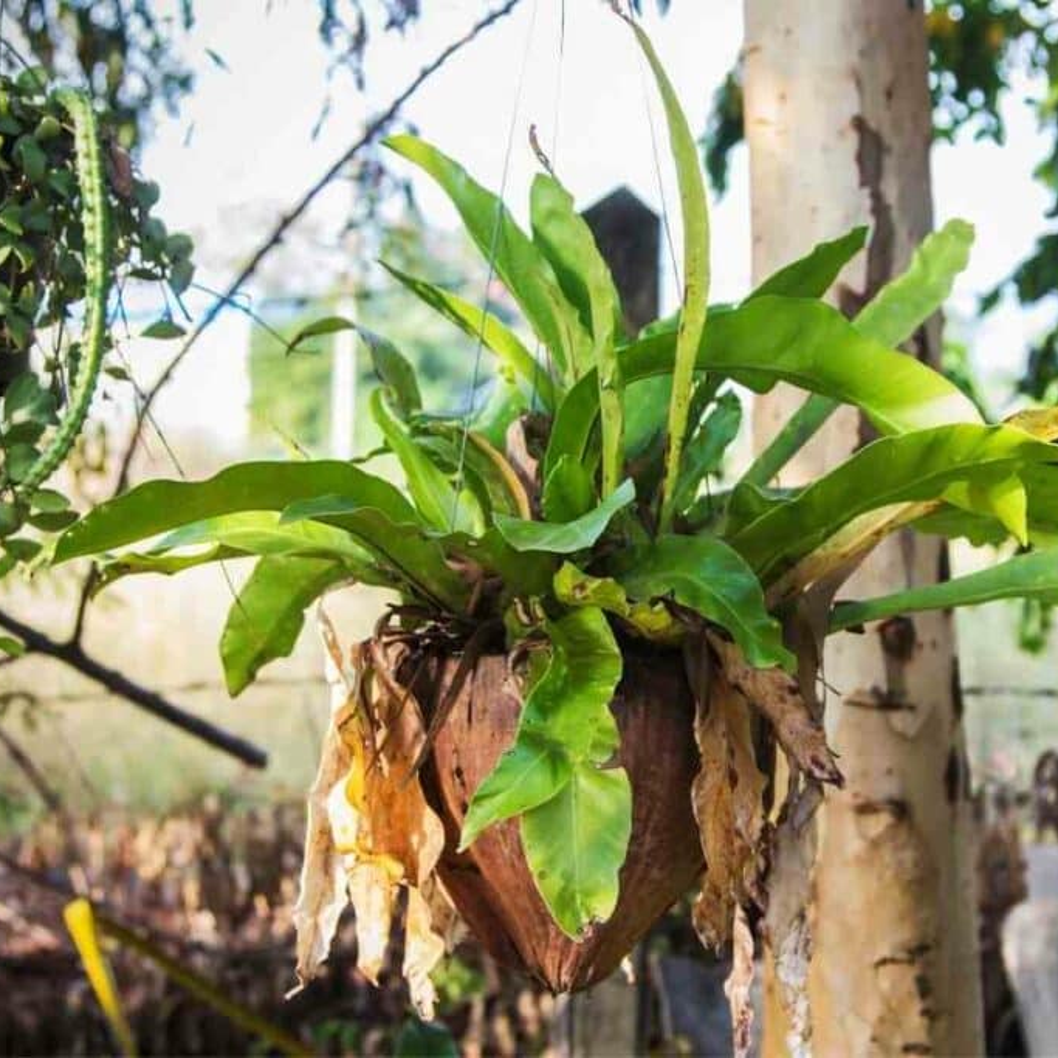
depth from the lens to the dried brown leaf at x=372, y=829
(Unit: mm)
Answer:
1288 millimeters from the camera.
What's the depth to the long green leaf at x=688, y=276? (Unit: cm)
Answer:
It's roughly 118.7 centimeters from the lens.
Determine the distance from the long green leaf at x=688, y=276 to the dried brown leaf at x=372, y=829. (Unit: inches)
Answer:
Around 14.3 inches, point to point.
